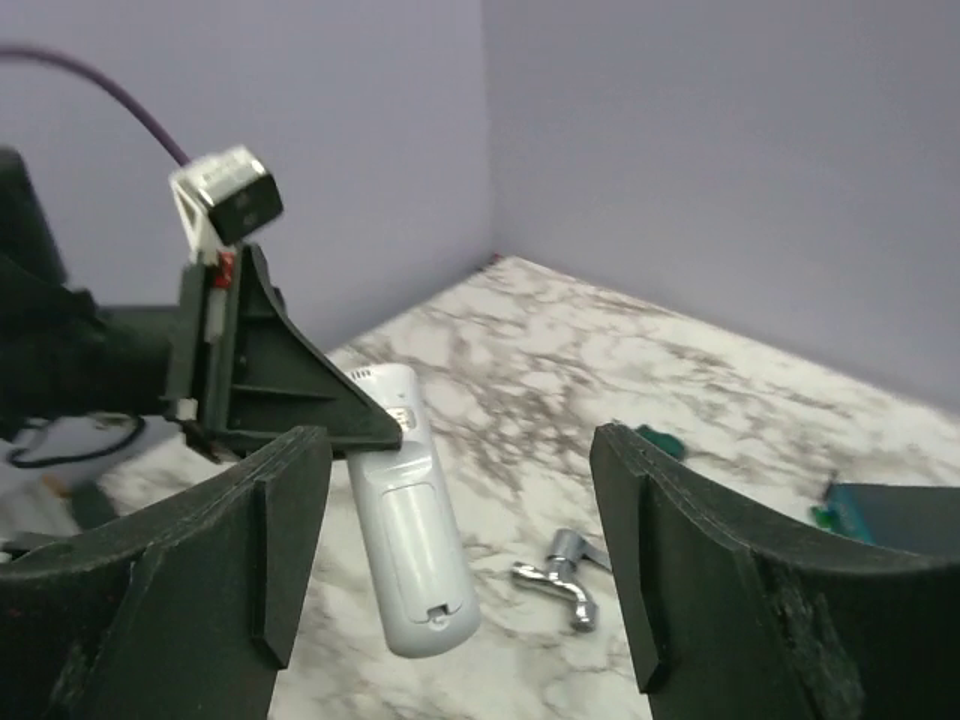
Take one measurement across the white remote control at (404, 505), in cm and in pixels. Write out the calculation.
True size ≈ 13.8 cm
Edges: (372, 367), (439, 653)
Apparent size = √((439 - 372)² + (653 - 367)²) = 294 px
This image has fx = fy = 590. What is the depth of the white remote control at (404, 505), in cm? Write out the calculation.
Distance = focal length · true size / apparent size = 590 · 13.8 / 294 = 27.7 cm
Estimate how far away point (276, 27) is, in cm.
64.8
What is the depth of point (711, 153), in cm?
73.0
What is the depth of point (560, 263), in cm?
99.4
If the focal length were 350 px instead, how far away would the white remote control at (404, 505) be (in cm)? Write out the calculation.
Distance = focal length · true size / apparent size = 350 · 13.8 / 294 = 16.4 cm
